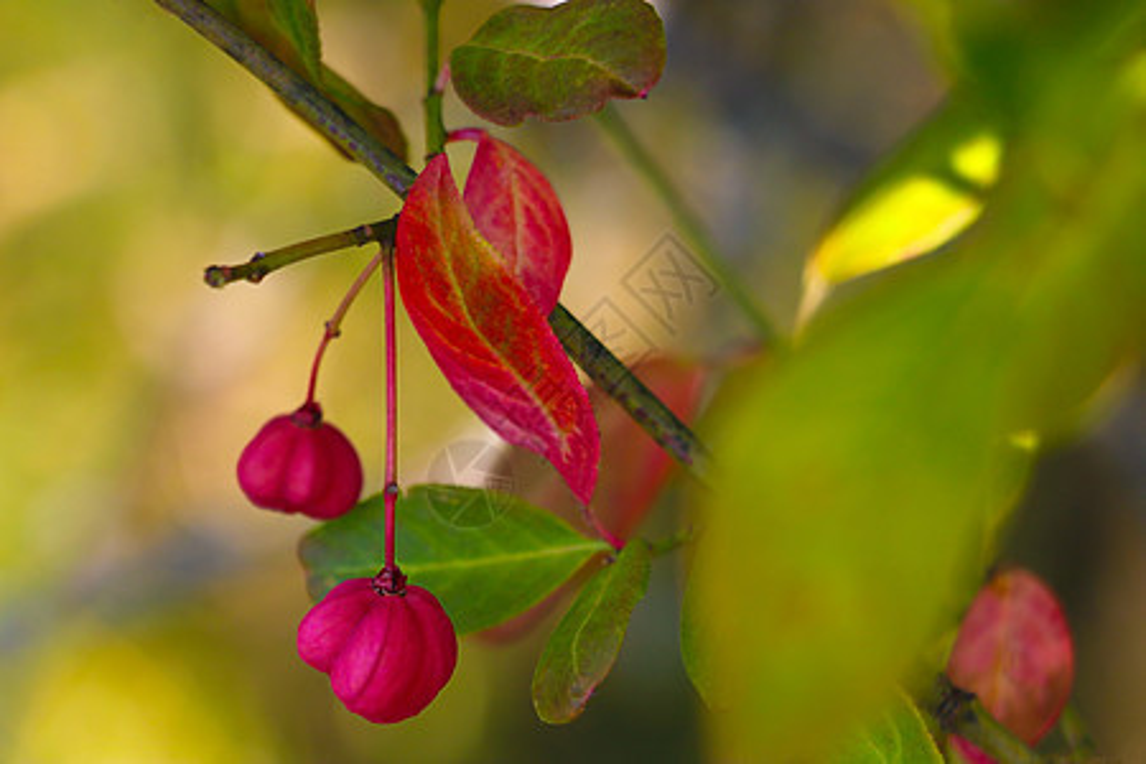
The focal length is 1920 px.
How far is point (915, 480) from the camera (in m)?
0.10
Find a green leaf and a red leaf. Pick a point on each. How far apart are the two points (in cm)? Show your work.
Green leaf: at (454, 551), depth ≈ 17.7 cm
Red leaf: at (490, 332), depth ≈ 14.3 cm
Difference in the image plane ≈ 2.0 cm
Depth difference = 17.7 - 14.3 = 3.4 cm
Distance = √(difference in the image plane² + depth difference²) = √(2.0² + 3.4²) = 3.9 cm
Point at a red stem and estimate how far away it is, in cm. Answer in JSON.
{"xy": [390, 401], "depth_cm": 15.7}
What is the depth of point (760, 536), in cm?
9.6
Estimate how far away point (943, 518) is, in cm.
9.4
